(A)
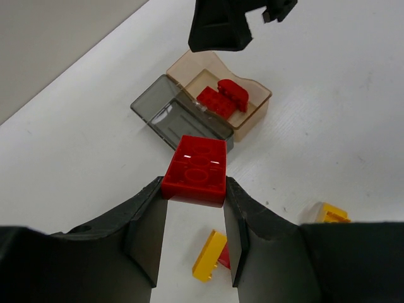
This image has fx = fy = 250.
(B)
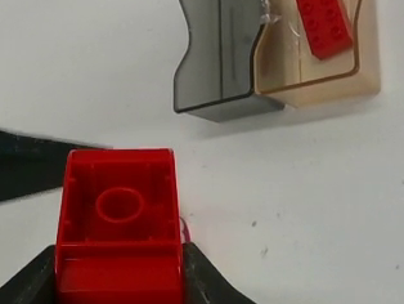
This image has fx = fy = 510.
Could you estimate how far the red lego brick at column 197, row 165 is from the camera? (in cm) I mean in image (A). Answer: 14.2 cm.
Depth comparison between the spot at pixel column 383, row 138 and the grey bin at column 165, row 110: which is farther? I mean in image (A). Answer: The grey bin at column 165, row 110.
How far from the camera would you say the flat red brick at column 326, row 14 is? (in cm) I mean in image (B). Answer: 43.0 cm.
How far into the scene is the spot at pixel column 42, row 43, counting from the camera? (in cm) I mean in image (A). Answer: 46.6 cm.
